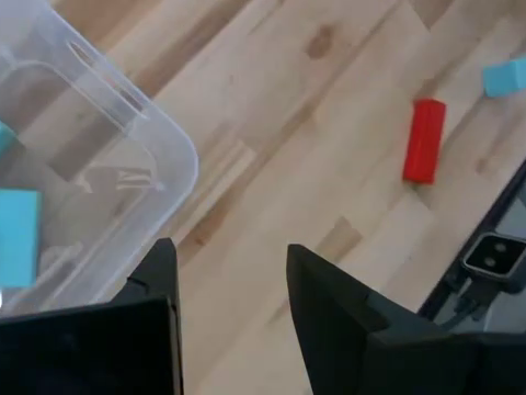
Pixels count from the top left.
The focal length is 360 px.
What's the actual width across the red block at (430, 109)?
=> About 2.7cm
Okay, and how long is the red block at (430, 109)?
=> About 7.5cm
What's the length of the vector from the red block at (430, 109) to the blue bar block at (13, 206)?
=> About 33.9cm
